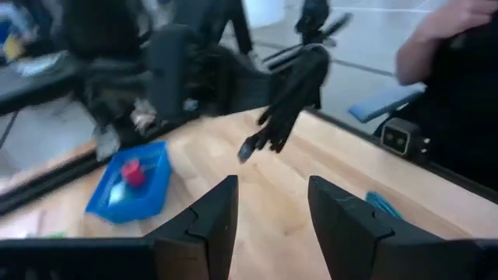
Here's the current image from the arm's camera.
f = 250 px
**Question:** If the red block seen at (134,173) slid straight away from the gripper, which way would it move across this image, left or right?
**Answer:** Left

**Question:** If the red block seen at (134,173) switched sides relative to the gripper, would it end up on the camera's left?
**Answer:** No

